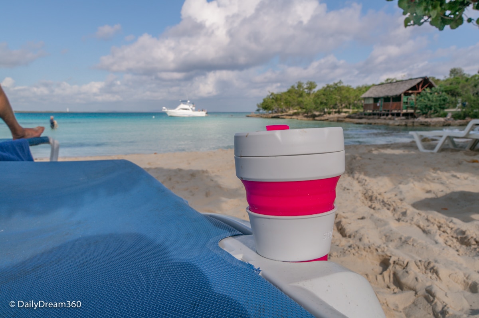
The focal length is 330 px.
Input: Can you estimate how far the pink and white collapsible cup at (291, 189) is from the white cup lid at (289, 142)?
Output: Approx. 4.1 cm
Input: To pick up the pink and white collapsible cup at (291, 189), how wide is it across?
Output: Approx. 7.8 cm
Input: How long is the white cup lid at (289, 142) physically?
Output: Approx. 9.5 cm
Input: So how long's the pink and white collapsible cup at (291, 189)?
Output: Approx. 11.9 cm
